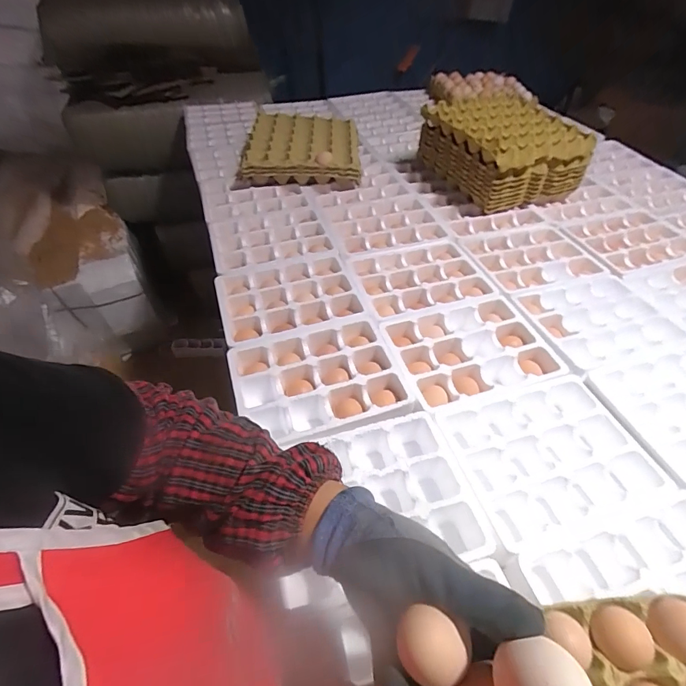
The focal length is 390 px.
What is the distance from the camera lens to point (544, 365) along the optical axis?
61.2cm

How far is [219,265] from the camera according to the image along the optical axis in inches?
30.51

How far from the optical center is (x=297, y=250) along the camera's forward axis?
809 mm

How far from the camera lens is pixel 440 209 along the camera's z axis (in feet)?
3.082

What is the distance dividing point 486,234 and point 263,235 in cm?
49.1

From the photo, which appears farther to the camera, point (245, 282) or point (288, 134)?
point (288, 134)

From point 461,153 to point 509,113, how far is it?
21.6cm

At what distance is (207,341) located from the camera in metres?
1.894

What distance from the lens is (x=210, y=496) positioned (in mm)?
311

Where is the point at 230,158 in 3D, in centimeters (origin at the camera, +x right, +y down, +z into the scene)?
(-32.0, -52.3, 110.0)

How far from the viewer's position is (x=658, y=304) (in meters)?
0.724

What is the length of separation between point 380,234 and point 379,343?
0.326 meters

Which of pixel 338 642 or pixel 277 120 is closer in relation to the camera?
pixel 338 642

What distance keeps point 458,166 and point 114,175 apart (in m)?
1.564

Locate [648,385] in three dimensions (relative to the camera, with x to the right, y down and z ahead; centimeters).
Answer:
(45.1, 6.3, 57.4)

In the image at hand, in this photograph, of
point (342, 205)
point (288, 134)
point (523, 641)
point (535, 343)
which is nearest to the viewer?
point (523, 641)

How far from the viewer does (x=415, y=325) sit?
664 mm

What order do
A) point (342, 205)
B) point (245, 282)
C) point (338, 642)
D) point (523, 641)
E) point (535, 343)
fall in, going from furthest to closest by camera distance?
point (342, 205) → point (245, 282) → point (535, 343) → point (338, 642) → point (523, 641)

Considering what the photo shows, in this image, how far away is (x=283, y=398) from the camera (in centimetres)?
55.7

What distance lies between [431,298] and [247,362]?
0.351 meters

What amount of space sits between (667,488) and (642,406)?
4.66 inches

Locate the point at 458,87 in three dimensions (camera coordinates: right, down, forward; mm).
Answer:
(459, -1018, 1548)

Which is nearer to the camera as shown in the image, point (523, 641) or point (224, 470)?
point (523, 641)
